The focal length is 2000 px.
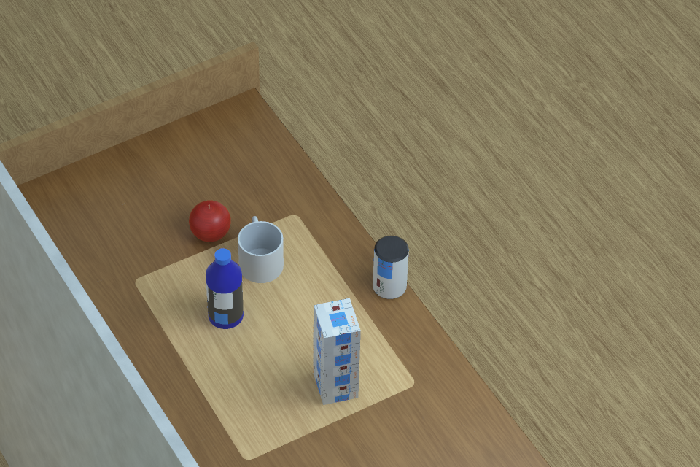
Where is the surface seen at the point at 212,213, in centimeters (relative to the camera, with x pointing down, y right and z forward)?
(-3.9, -26.9, 392.6)

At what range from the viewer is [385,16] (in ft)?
17.601

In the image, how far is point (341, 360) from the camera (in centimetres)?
363.4

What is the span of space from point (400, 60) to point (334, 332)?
1804 millimetres

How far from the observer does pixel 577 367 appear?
15.206 ft

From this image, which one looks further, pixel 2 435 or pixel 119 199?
pixel 2 435

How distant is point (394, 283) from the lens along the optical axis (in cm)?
385.1

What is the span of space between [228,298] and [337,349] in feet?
0.901

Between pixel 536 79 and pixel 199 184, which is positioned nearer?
pixel 199 184

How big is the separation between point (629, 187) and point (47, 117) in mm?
1484

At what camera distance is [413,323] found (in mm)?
3856

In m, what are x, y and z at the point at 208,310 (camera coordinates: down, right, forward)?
(0.147, -0.271, 3.833)

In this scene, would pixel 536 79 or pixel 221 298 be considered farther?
pixel 536 79

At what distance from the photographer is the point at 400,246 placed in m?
3.819

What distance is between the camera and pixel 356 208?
493.2cm

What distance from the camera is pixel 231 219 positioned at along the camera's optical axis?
13.173 ft

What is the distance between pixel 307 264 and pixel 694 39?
1802mm
